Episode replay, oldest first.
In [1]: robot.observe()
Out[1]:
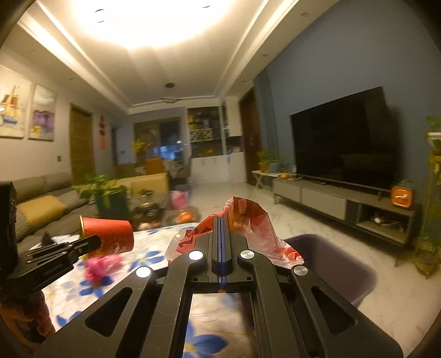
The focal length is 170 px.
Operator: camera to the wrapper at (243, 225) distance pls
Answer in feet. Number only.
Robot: 0.4
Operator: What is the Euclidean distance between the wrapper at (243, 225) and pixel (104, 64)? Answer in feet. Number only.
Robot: 11.3
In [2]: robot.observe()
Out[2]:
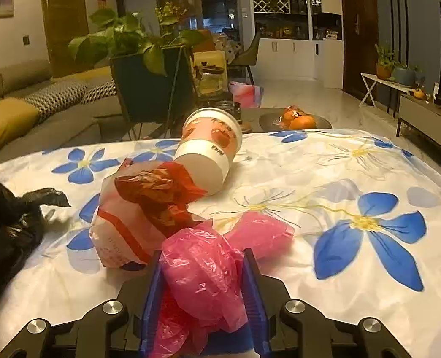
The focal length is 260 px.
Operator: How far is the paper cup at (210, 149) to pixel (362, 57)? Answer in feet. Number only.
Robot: 13.1
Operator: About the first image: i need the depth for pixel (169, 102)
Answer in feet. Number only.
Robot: 12.7
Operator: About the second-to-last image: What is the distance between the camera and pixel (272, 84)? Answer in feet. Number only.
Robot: 8.6
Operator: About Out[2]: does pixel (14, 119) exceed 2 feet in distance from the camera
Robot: Yes.
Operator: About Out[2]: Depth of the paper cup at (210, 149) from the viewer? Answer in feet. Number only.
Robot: 0.8
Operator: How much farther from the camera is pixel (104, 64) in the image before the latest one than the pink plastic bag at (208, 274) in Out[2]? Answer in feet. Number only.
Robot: 6.1
